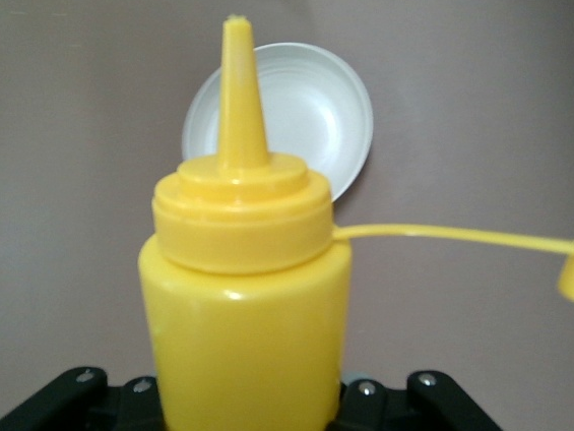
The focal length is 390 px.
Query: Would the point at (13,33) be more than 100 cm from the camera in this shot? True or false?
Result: False
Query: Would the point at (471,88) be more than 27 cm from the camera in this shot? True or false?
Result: True
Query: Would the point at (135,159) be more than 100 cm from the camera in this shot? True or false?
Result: False
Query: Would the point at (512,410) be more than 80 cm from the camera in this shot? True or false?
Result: False
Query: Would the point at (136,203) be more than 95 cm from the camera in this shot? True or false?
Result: False
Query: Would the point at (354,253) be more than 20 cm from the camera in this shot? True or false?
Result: True
